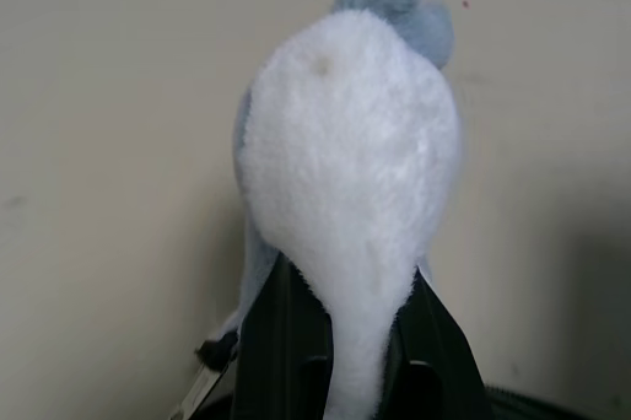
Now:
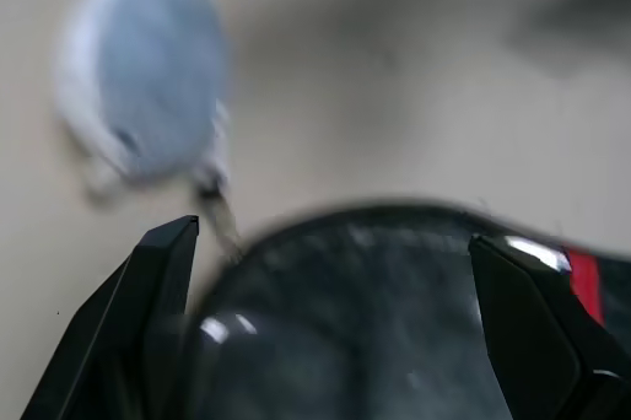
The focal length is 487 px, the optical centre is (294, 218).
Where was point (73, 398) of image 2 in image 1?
on the gripper
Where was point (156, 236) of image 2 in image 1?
on the gripper
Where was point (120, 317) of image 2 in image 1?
on the gripper
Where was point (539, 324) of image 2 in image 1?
on the gripper
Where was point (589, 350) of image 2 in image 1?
on the gripper
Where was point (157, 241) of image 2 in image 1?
on the gripper
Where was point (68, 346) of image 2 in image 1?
on the gripper
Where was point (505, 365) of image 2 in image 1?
on the gripper
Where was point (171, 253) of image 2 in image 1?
on the gripper
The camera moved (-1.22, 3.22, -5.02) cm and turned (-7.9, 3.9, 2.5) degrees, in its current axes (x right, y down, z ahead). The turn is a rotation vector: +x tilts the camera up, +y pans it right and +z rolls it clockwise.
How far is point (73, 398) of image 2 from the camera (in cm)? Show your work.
In image 1: it moves with the camera, so can't triangulate
Depth by eye ≈ 6.8 cm
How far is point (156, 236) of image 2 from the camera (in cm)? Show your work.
In image 1: it moves with the camera, so can't triangulate
Depth by eye ≈ 10.7 cm
